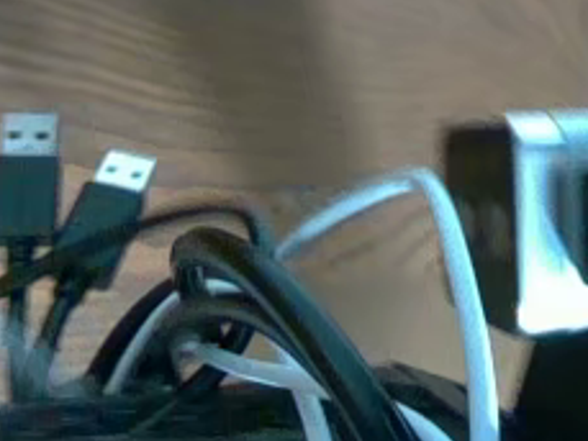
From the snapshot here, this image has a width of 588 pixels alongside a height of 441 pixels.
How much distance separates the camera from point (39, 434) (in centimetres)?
14.3

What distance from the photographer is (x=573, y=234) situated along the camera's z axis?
14.4 cm

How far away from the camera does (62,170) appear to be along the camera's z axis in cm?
33.5

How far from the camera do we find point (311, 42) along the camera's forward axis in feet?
1.471

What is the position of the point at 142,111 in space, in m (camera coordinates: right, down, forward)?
(-0.059, -0.044, 0.362)

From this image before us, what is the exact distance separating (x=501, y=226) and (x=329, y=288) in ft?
1.132

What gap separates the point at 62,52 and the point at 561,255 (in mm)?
233

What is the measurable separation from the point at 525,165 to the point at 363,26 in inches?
14.02

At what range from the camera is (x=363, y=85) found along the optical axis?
1.622 feet

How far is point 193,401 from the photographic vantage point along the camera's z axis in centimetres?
15.2

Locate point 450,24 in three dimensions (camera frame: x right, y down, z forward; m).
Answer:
(0.110, -0.138, 0.578)

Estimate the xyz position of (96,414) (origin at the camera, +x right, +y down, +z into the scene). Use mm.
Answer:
(-32, 33, 150)

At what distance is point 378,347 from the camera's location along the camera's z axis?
55.7 centimetres

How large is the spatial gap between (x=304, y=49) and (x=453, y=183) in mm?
282

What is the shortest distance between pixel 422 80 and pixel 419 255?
0.122 m

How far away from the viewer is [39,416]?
150mm

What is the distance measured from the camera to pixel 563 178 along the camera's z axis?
14.4cm
